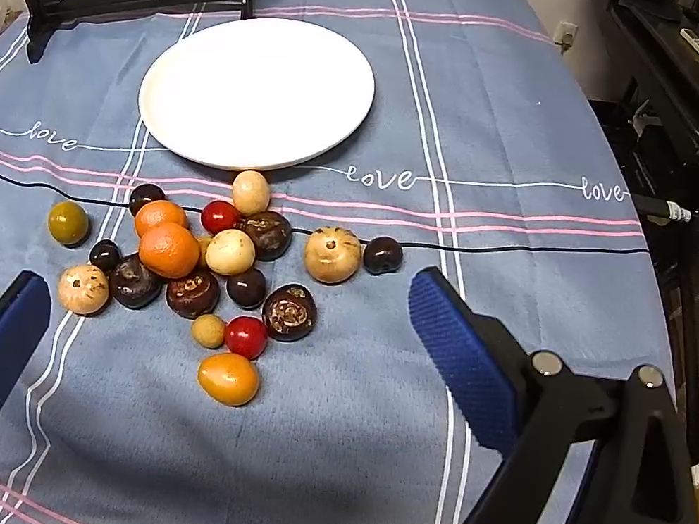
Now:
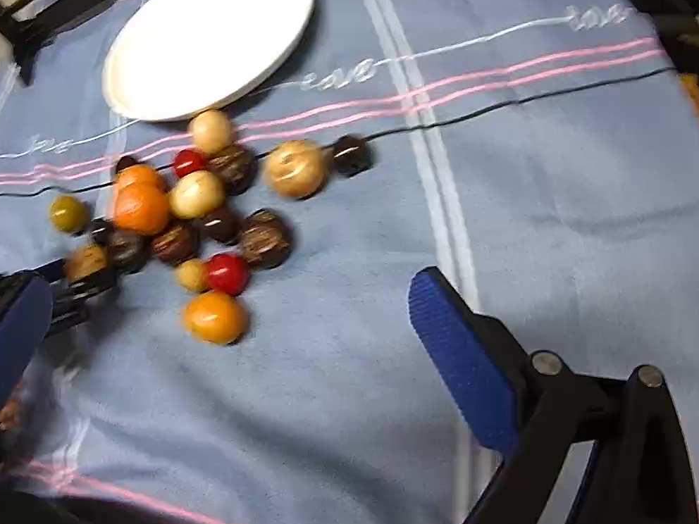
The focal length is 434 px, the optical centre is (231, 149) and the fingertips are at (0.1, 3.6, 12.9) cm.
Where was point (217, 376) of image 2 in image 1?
[222, 435]
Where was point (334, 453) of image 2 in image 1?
[327, 517]
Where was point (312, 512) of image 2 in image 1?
out of view
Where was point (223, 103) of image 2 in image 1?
[268, 167]
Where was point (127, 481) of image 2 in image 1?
[96, 519]
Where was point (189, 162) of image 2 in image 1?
[221, 215]
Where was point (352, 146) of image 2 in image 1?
[389, 249]
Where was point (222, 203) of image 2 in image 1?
[251, 266]
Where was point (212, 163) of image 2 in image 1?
[248, 224]
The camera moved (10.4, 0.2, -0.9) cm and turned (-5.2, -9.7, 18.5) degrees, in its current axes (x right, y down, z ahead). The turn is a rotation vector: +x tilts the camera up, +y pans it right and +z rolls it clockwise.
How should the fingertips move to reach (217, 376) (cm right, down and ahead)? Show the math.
Same point in image 1: (222, 435)
Lens distortion: too large to triangulate
Depth ≈ 27.2 cm
Right of the camera ≈ -0.9 cm
Down from the camera ≈ 15.8 cm
Offset = (right, down, depth) − fingertips = (-0.9, 15.8, 27.2) − (0.1, 3.6, 12.9) = (-1.0, 12.2, 14.3) cm
Between the fingers? no
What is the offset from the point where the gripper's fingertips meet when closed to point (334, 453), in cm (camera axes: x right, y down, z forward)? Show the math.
Same point in image 1: (327, 517)
Lens distortion: too large to triangulate
Depth ≈ 20.9 cm
Right of the camera ≈ 6.2 cm
Down from the camera ≈ 18.3 cm
Offset = (right, down, depth) − fingertips = (6.2, 18.3, 20.9) − (0.1, 3.6, 12.9) = (6.1, 14.7, 8.0) cm
Between the fingers? no
